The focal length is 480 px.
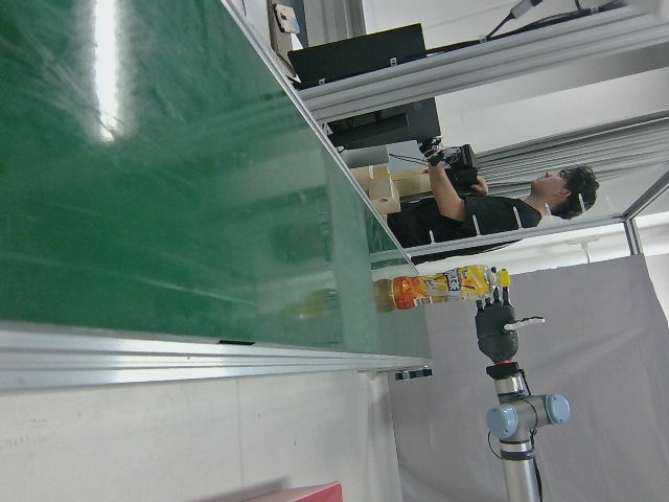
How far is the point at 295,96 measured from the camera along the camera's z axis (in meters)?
0.491

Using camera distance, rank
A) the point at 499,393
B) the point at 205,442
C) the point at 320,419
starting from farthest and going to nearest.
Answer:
the point at 499,393 > the point at 320,419 > the point at 205,442

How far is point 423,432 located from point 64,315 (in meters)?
1.675

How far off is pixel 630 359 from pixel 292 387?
3.972ft

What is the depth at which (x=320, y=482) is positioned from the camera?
953 mm

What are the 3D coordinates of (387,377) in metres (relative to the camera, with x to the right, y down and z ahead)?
(0.186, 0.458, 1.756)

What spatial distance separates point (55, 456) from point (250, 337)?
23.1 centimetres

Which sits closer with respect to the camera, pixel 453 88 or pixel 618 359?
pixel 453 88

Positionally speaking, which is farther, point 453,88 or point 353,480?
point 353,480

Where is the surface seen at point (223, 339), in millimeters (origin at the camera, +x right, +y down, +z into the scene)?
(-63, 50, 271)

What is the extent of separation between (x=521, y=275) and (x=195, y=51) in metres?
1.581

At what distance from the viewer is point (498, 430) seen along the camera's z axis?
1.158 m

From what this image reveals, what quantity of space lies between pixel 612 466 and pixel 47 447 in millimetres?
1636

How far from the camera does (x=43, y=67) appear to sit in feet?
0.574

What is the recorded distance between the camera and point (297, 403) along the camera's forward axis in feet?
2.978

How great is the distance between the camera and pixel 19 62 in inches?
6.51

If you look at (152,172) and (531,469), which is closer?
(152,172)

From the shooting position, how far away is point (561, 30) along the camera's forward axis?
0.655m

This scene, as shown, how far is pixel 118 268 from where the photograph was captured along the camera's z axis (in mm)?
197

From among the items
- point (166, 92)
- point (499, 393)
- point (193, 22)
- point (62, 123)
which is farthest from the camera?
point (499, 393)

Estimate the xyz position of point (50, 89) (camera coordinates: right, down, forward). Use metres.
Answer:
(-0.105, -0.060, 0.177)

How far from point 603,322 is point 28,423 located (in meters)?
1.646

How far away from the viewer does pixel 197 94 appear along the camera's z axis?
285 mm
